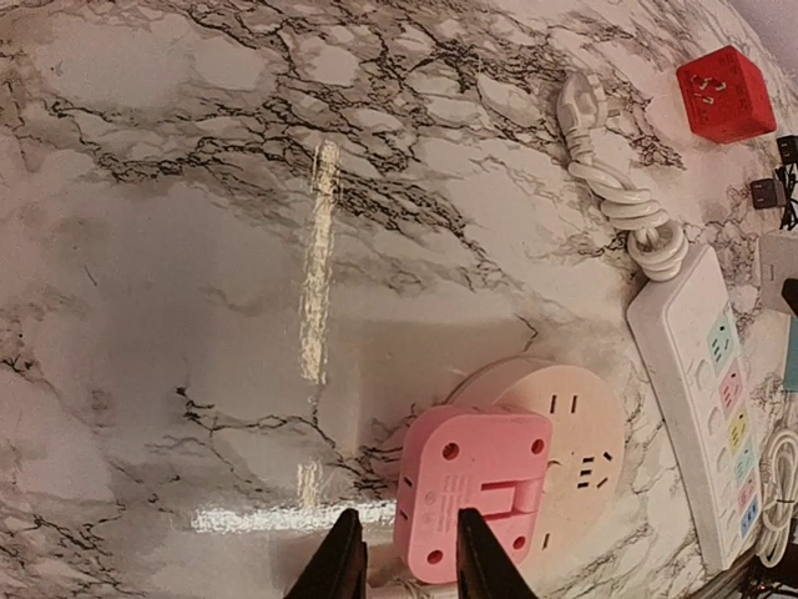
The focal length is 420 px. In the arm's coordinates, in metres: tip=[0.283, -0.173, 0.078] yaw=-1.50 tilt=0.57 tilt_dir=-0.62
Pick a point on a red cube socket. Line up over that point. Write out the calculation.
Red cube socket: at (725, 90)
Where the gripper would land: (340, 441)
Error right in the picture ≈ 0.271 m
Error up in the picture ≈ 0.211 m
Picture right, in the arm's axes = (cos(yaw), sin(yaw)) = (cos(-1.50), sin(-1.50)) = (0.071, -0.997)
Picture up, in the arm's axes = (-sin(yaw), cos(yaw)) = (0.997, 0.071)
Move = error right · picture right + error up · picture up = 0.271 · (0.071, -0.997) + 0.211 · (0.997, 0.071) = (0.230, -0.255) m
New position = tip + move = (0.283, -0.173) + (0.230, -0.255) = (0.513, -0.428) m
Distance to move = √(0.230² + (-0.255)²) = 0.343 m
Lined up before moving (within 0.02 m)? 0.343 ≥ 0.02, so no
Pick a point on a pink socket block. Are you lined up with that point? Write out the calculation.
Pink socket block: at (466, 456)
Where the gripper would land: (340, 441)
Error right in the picture ≈ 0.031 m
Error up in the picture ≈ 0.005 m, after correcting for the viewing angle (in raw pixels, the point is below the landing spot)
Picture right, in the arm's axes = (cos(yaw), sin(yaw)) = (cos(-1.50), sin(-1.50)) = (0.071, -0.997)
Picture up, in the arm's axes = (-sin(yaw), cos(yaw)) = (0.997, 0.071)
Move = error right · picture right + error up · picture up = 0.031 · (0.071, -0.997) + 0.005 · (0.997, 0.071) = (0.007, -0.031) m
New position = tip + move = (0.283, -0.173) + (0.007, -0.031) = (0.290, -0.204) m
Distance to move = √(0.007² + (-0.031)²) = 0.032 m
Lined up (within 0.02 m)? 0.032 ≥ 0.02, so no
